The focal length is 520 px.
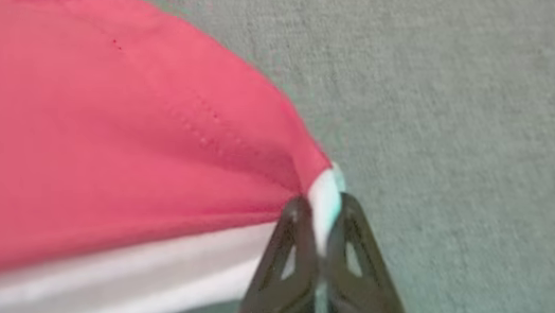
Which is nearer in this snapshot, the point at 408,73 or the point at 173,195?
the point at 173,195

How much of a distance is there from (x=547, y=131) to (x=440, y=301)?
0.075 meters

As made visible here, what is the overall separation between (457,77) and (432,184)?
0.044 m

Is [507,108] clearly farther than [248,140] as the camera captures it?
Yes

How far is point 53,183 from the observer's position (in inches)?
6.04

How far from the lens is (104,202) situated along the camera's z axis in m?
0.150

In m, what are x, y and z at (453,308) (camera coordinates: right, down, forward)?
(0.053, 0.046, 0.154)

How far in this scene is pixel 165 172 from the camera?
0.506 ft

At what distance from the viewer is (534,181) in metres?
0.171

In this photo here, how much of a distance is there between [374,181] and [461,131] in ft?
0.123

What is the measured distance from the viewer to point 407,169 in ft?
0.559

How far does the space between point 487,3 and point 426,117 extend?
61 millimetres

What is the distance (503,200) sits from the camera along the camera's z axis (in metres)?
0.168

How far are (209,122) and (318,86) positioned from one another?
4.5 centimetres

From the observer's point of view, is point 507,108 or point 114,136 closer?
point 114,136

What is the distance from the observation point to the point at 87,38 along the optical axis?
17.4 centimetres

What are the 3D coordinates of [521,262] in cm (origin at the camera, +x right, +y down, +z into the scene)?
(7.8, 3.4, 16.0)

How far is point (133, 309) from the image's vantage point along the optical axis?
0.144 m

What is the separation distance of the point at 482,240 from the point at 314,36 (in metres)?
0.091

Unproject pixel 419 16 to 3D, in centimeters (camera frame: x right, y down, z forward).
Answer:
(5.4, -5.3, 19.6)

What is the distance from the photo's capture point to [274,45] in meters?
0.187
